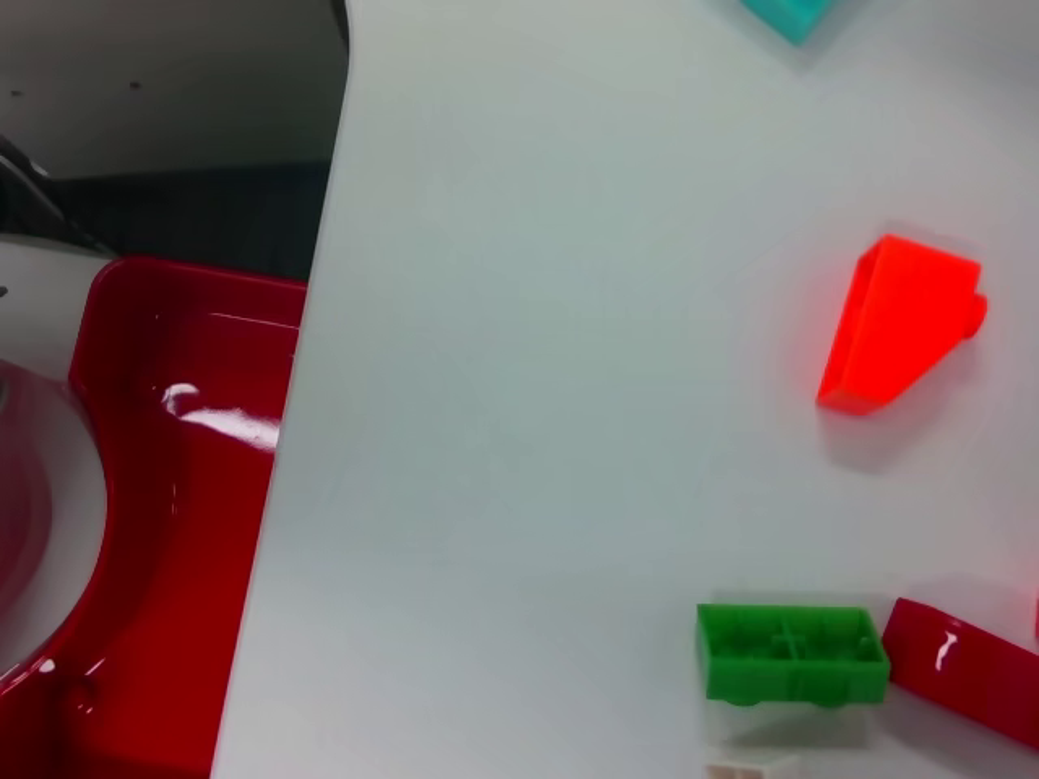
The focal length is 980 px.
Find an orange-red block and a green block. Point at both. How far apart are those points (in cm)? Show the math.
Orange-red block: at (914, 304), depth ≈ 18.1 cm
Green block: at (820, 656), depth ≈ 17.5 cm
Gap across the image ≈ 6.6 cm
Depth gap = 18.1 - 17.5 = 0.6 cm
Distance = √(gap across the image² + depth gap²) = √(6.6² + 0.6²) = 6.6 cm
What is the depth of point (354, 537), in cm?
18.8
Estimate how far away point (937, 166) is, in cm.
20.0
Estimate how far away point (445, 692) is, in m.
0.183
